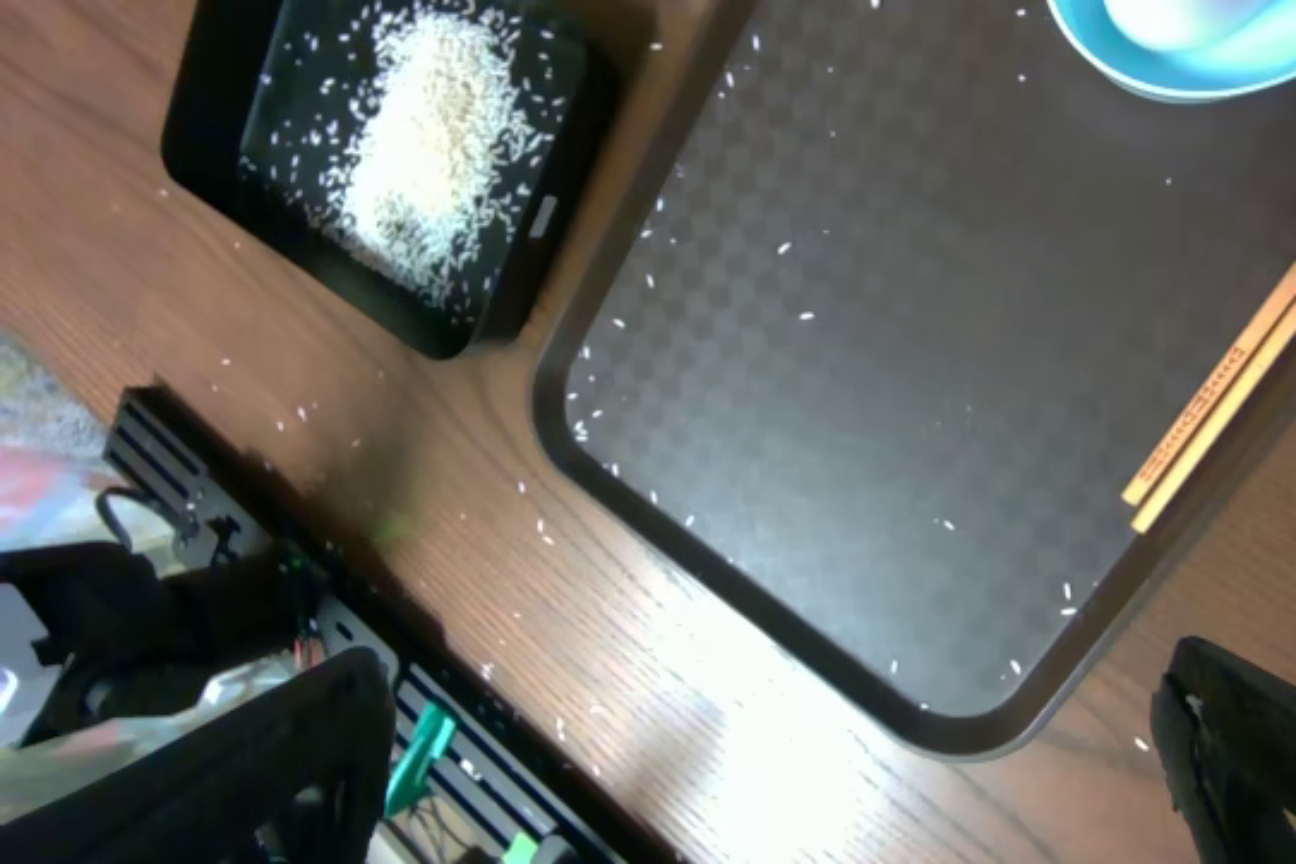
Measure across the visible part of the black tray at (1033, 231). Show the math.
Actual span ≈ 26.3 cm
Edge pixels: (697, 87), (1204, 376)
Span in pixels = sqrt((1204 - 697)^2 + (376 - 87)^2) = 584 px
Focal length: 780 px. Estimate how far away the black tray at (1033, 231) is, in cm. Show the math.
Distance = focal length * actual span / span in pixels = 780 * 26.3 / 584 = 35.1 cm
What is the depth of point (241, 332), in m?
0.52
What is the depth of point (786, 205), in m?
0.37
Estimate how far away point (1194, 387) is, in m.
0.31
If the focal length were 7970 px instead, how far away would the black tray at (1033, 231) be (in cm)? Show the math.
Distance = focal length * actual span / span in pixels = 7970 * 26.3 / 584 = 358.9 cm
